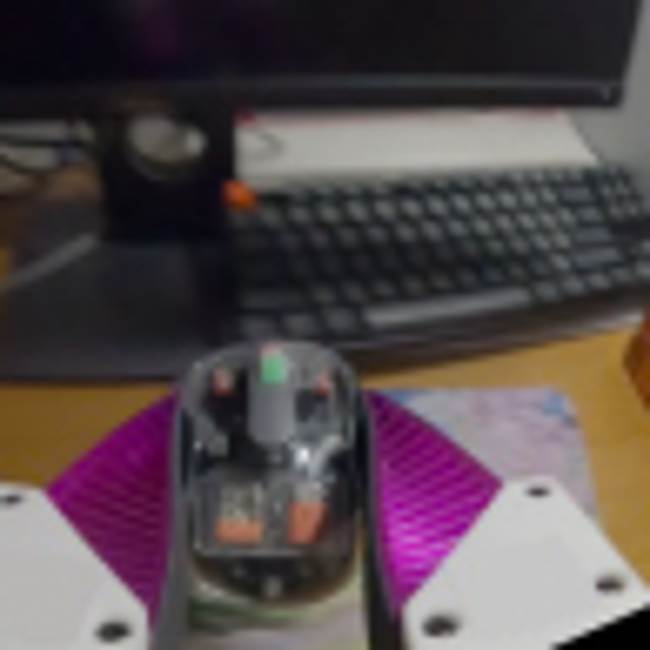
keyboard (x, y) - (x=465, y=251)
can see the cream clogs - no
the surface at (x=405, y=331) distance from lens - 36.7 cm
